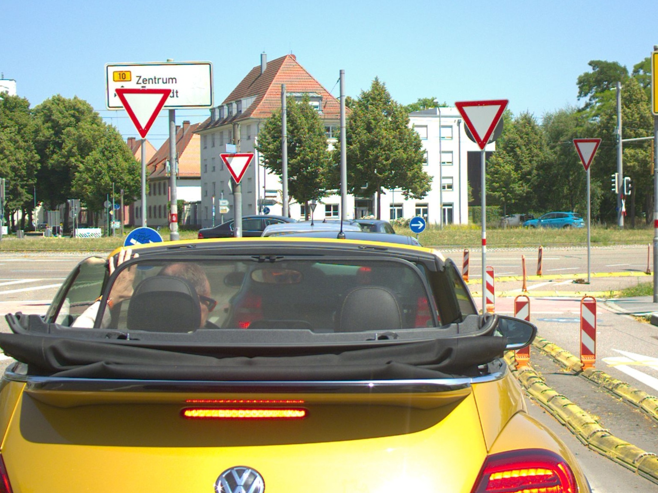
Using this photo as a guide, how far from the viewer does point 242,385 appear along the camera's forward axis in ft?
12.0

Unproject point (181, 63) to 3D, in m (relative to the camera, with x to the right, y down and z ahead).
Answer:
(-2.56, -3.14, 25.48)

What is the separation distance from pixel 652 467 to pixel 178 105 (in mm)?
13791

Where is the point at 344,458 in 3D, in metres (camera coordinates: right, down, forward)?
(0.04, 0.49, 3.43)

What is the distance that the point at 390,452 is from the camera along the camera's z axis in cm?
345

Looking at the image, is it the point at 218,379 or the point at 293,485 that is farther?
the point at 218,379

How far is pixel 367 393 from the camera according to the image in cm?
365

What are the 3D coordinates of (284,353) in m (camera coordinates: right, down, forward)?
(-0.12, 0.28, 3.85)

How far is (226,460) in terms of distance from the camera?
11.2 ft

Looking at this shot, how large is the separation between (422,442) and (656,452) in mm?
6562

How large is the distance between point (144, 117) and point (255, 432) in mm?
18160

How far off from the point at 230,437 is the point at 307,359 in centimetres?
39

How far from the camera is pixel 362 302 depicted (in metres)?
4.64

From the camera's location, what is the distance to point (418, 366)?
3.73m

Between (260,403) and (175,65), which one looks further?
(175,65)

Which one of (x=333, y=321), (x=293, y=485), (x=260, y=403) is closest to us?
(x=293, y=485)

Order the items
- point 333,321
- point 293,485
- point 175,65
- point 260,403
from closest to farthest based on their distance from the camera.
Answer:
point 293,485 < point 260,403 < point 333,321 < point 175,65

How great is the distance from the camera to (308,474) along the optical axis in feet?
11.2

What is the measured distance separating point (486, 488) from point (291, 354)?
1.24 metres

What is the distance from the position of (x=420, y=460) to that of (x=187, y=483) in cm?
54

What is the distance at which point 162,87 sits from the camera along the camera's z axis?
25.4 meters

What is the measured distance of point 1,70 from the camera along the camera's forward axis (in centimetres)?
7060

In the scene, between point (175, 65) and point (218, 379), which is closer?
point (218, 379)
